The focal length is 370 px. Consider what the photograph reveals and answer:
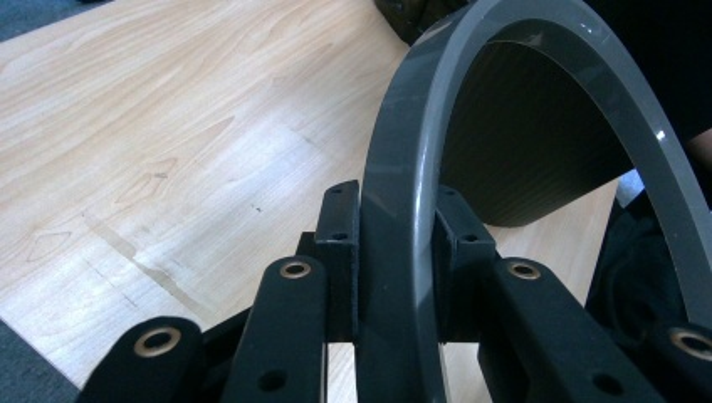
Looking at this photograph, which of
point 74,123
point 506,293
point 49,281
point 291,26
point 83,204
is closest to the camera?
point 506,293

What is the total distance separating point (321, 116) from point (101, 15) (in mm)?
255

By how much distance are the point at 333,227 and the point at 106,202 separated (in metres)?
0.290

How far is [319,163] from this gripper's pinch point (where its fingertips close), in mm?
265

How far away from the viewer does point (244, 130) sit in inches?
14.38

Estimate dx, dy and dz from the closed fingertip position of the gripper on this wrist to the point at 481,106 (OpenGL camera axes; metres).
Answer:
(0.091, 0.084, -0.179)

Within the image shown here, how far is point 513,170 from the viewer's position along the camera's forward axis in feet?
1.049

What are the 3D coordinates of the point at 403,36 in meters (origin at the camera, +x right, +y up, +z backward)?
(0.066, 0.228, -0.500)

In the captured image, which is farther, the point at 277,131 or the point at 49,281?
the point at 277,131

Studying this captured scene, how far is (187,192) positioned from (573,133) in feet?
1.040

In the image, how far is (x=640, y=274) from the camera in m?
0.497

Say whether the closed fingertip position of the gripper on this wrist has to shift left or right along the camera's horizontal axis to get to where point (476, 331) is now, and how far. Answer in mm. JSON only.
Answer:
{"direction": "right", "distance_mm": 17}

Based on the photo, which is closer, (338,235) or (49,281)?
(338,235)

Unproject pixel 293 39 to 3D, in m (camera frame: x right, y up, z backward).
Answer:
(-0.077, 0.199, -0.446)

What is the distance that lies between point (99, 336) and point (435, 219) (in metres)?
0.273

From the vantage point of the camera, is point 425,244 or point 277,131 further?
point 277,131

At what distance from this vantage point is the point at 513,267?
74 mm

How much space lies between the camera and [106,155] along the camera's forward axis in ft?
1.031

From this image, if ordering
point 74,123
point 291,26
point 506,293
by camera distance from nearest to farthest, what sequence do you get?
point 506,293
point 74,123
point 291,26

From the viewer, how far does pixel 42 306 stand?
252 mm

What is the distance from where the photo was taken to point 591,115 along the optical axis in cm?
25.6

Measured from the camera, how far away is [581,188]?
0.322 m

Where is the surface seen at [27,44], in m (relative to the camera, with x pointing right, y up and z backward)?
(-0.310, 0.149, -0.343)

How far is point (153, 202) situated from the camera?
1.006ft

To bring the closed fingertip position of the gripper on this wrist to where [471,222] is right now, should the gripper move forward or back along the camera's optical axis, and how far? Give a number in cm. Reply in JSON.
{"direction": "back", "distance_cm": 3.1}

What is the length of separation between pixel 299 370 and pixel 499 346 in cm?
4.1

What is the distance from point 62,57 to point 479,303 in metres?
0.439
